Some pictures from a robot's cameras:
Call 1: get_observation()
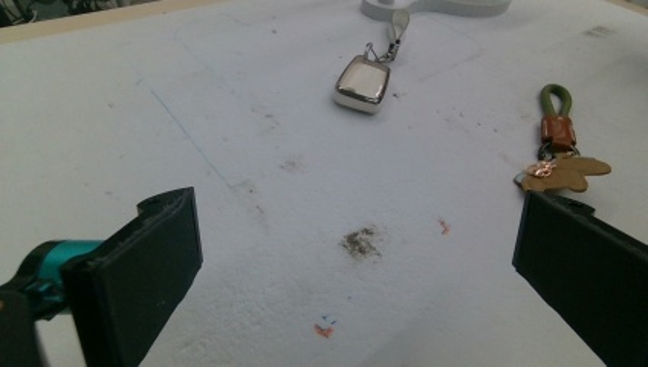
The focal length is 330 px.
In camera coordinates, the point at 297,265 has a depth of 180 millimeters.
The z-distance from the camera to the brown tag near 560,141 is 254 millimeters.
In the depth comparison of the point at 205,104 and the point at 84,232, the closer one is the point at 84,232.
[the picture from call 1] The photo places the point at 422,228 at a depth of 204 millimeters.
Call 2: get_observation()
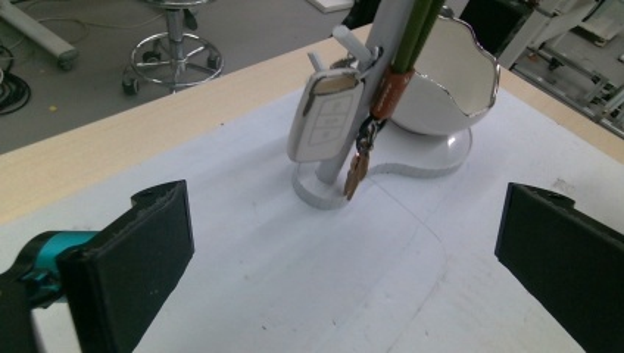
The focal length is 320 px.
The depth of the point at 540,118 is 456 millimeters.
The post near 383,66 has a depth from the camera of 190 millimeters.
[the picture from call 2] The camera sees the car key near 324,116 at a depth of 196 millimeters.
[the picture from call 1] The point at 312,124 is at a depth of 258 millimeters.
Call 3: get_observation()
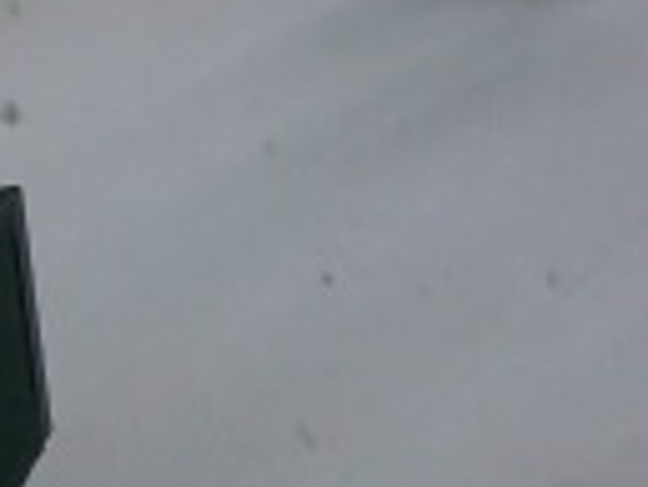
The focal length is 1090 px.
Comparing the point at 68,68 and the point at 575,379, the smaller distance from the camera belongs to the point at 575,379.
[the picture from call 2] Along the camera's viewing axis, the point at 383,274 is 255 millimeters out.
